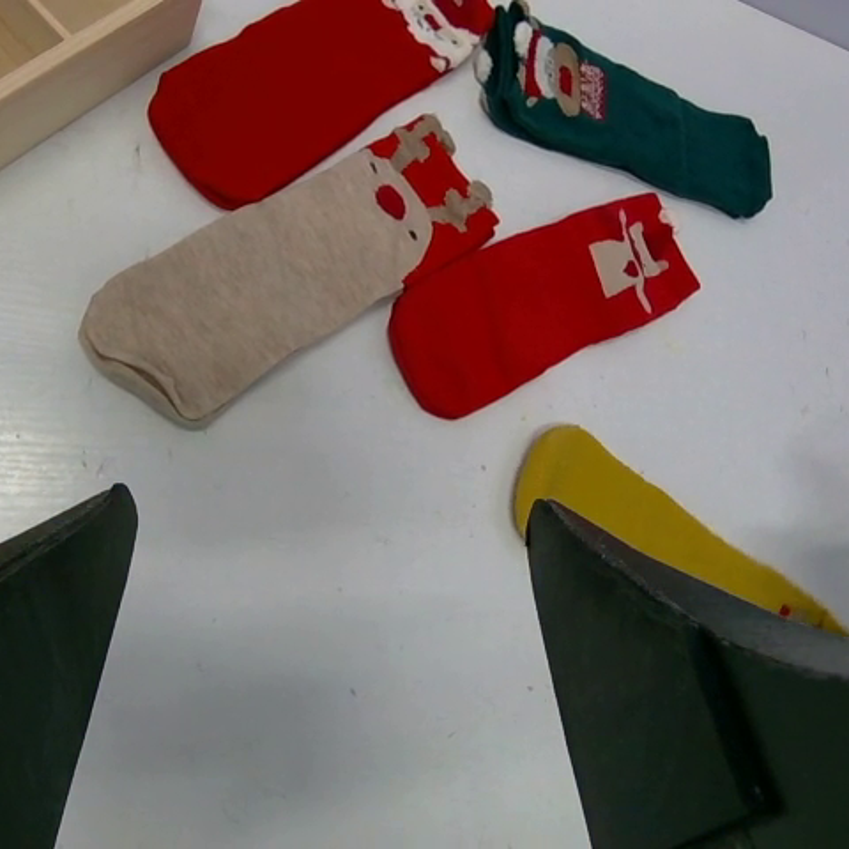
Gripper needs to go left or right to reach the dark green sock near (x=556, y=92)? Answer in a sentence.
The lateral correction needed for the dark green sock near (x=556, y=92) is to the right.
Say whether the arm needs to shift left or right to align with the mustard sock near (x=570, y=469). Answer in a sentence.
The lateral correction needed for the mustard sock near (x=570, y=469) is to the right.
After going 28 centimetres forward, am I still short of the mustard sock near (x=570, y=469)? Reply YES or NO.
NO.
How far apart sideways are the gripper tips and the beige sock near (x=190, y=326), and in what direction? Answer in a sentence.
Taken left-right from the claw, the beige sock near (x=190, y=326) is located 7.7 centimetres left.
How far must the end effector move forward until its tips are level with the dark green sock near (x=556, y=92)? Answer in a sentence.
The remaining forward travel before the fingers are even with the dark green sock near (x=556, y=92) is 38.4 centimetres.
